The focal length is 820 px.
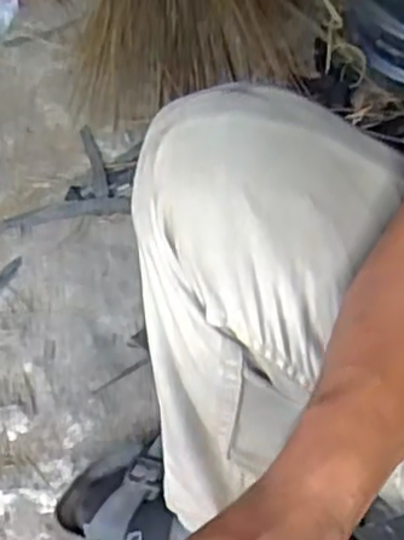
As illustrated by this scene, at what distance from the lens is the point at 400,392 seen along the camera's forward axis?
1.157ft

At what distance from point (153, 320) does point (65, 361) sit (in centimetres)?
36.7

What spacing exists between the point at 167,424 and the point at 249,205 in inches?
9.29

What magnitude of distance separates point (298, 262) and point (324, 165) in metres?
0.054

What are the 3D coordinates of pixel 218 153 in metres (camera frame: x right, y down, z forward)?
(0.009, -0.058, 0.419)

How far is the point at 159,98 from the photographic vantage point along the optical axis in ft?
3.483

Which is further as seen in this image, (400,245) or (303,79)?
(303,79)

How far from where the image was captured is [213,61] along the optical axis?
1092mm

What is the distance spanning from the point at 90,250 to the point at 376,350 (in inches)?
25.51

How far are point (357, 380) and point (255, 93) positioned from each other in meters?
0.173

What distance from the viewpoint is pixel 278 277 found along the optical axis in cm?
43.3

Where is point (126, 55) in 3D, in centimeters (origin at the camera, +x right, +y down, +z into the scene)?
(-9.4, -26.8, 106.7)

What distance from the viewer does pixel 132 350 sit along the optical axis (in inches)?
35.10

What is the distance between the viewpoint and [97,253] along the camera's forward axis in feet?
3.180

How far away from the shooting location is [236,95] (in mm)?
444

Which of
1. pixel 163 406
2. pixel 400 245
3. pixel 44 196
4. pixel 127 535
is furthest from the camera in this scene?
pixel 44 196

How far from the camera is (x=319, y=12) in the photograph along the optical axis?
1167 mm

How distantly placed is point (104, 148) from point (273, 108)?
2.124ft

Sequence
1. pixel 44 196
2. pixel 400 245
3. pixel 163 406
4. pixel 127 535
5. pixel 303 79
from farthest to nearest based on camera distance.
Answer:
pixel 303 79 → pixel 44 196 → pixel 127 535 → pixel 163 406 → pixel 400 245

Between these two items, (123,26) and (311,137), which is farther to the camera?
(123,26)

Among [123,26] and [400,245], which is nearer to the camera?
[400,245]

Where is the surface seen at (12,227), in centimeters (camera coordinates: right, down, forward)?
(-22.2, -4.9, 98.9)

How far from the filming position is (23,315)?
3.029 ft
